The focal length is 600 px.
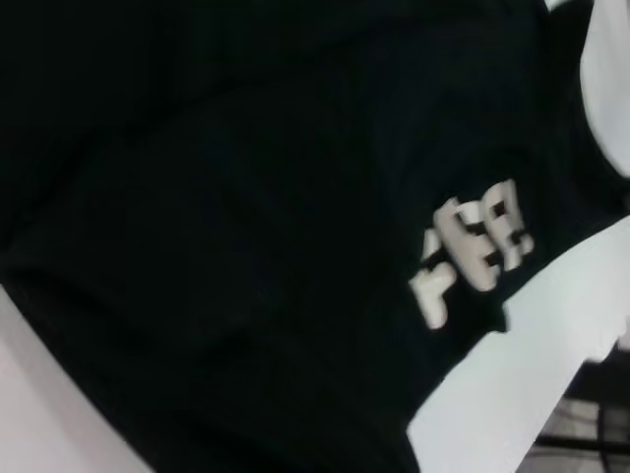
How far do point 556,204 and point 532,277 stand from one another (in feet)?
0.25

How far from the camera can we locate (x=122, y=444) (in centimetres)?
21.5

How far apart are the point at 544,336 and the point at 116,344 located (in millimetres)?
333

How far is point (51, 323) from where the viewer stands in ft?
0.65

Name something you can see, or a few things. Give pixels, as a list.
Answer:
- lettering [472,255]
- shirt [245,247]

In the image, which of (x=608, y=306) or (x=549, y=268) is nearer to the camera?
(x=549, y=268)

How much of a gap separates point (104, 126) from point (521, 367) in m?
0.31

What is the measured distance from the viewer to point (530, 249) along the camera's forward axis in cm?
44.0

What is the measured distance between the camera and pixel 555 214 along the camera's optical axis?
0.47 metres

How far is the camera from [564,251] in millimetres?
481

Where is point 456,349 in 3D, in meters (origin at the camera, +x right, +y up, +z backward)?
(0.086, -0.064, -0.352)

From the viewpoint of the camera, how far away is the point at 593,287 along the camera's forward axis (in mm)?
528

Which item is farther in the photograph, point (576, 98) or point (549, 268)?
point (576, 98)

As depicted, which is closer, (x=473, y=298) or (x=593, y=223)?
(x=473, y=298)

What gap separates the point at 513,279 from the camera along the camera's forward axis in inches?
16.36

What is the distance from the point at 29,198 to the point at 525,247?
1.132ft

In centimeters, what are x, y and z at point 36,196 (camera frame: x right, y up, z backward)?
(-8.7, 1.4, -19.4)

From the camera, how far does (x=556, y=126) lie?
1.646 feet
